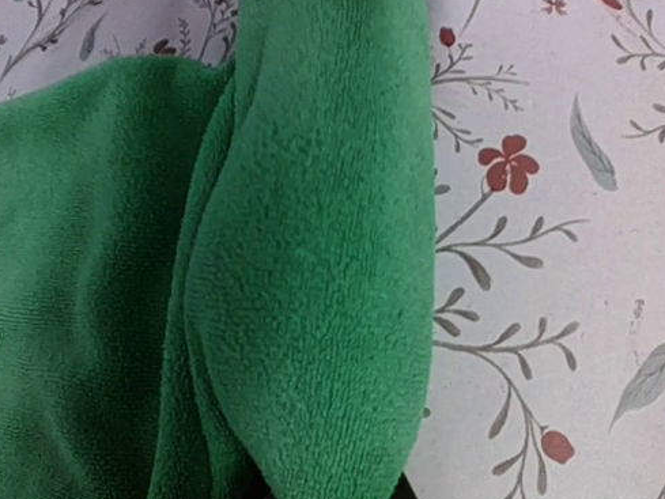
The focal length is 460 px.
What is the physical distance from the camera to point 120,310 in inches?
4.15

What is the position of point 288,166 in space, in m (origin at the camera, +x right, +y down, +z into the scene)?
(-0.007, -0.014, 0.075)

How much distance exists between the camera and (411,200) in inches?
3.20

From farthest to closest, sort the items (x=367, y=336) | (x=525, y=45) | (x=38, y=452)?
(x=525, y=45)
(x=38, y=452)
(x=367, y=336)

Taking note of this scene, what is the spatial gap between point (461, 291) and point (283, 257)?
0.197 ft

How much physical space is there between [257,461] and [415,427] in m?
0.028

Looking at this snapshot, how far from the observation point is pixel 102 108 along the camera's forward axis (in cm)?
11.8

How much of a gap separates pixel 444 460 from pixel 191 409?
6.3cm

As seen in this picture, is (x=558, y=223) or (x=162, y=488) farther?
(x=558, y=223)

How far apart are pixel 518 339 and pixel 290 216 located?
0.236ft

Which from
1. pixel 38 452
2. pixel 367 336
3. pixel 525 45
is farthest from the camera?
pixel 525 45

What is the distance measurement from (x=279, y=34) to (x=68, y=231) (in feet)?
0.262

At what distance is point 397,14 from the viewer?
0.275ft

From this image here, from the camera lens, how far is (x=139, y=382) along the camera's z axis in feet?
0.336

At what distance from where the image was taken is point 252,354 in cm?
7.3

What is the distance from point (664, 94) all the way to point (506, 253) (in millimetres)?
85

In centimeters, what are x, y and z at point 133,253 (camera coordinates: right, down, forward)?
(-4.9, 0.1, 10.8)

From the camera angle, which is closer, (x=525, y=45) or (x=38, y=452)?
(x=38, y=452)

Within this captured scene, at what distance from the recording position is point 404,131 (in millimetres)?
82

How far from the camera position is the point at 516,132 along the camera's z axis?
12.5 centimetres

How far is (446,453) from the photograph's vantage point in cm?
10.6

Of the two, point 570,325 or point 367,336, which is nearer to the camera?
point 367,336

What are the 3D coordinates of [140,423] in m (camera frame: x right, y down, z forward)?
(-0.046, 0.042, 0.100)
